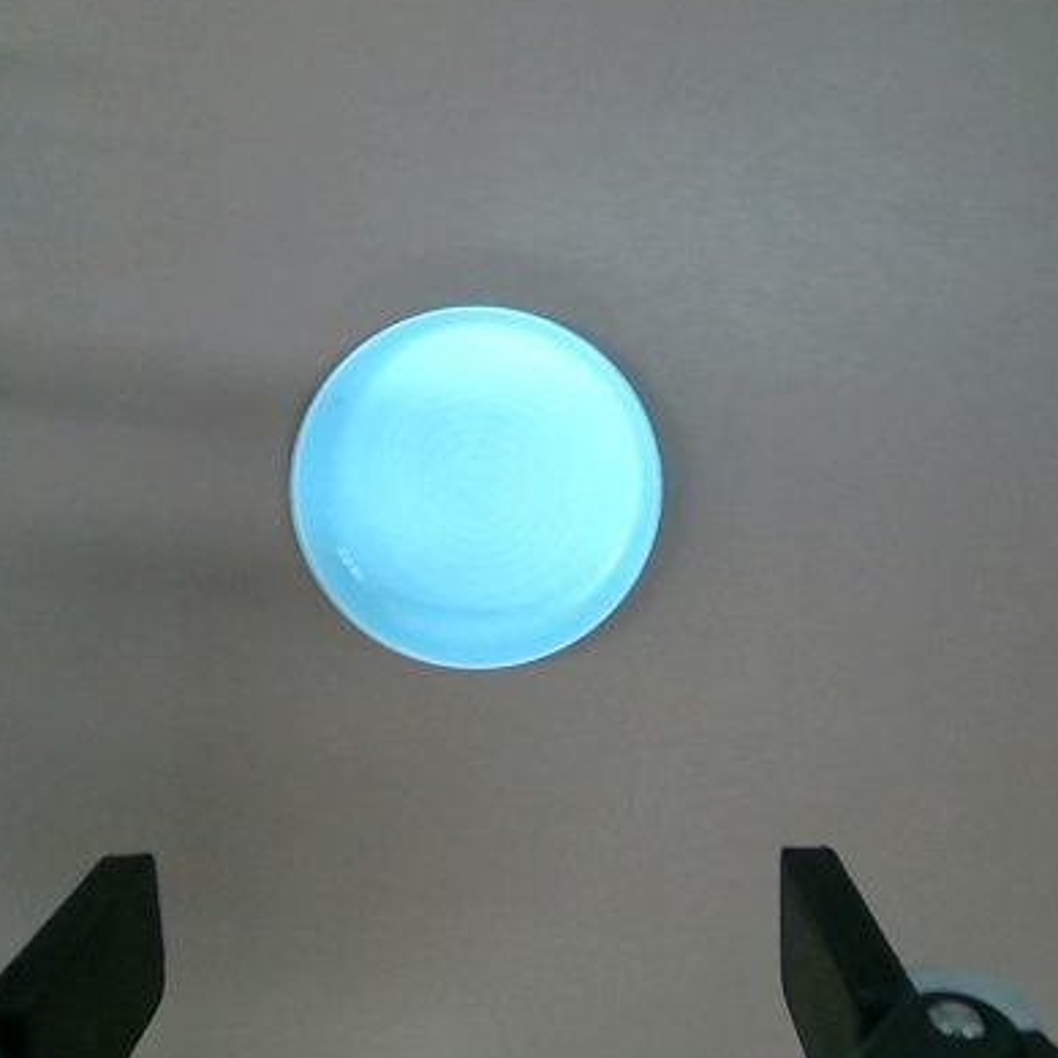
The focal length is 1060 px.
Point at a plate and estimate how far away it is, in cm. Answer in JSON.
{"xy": [474, 455], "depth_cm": 53.5}
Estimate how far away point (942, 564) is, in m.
0.547
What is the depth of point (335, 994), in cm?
58.5
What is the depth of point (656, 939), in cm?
58.1
